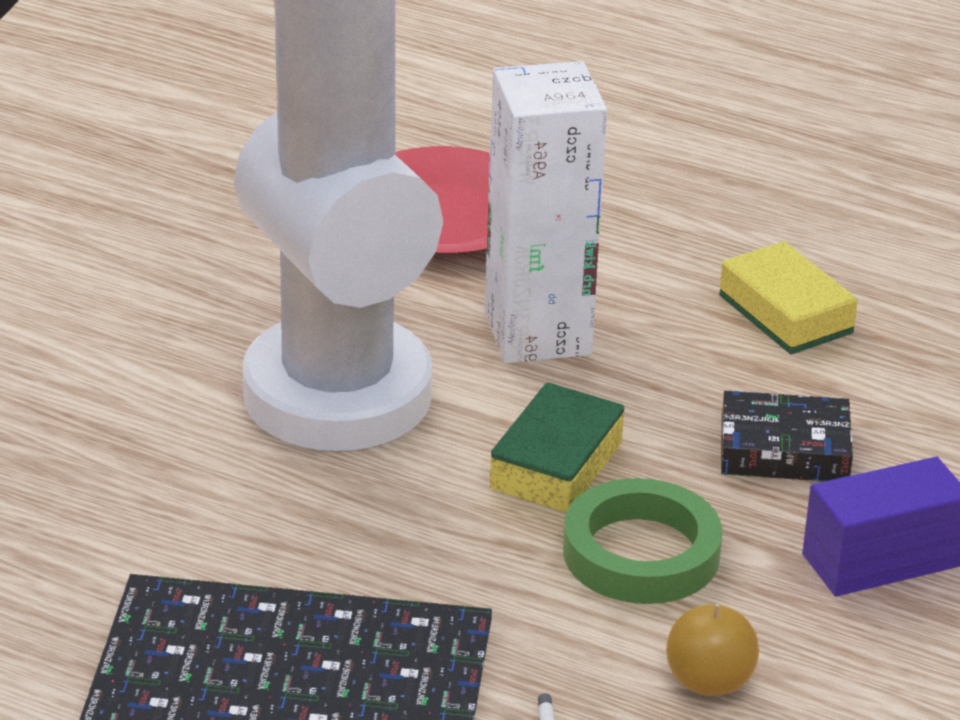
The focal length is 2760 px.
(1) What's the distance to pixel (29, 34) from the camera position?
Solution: 251 centimeters.
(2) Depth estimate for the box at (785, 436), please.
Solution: 200 centimeters.
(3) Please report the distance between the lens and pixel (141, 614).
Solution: 184 centimeters.
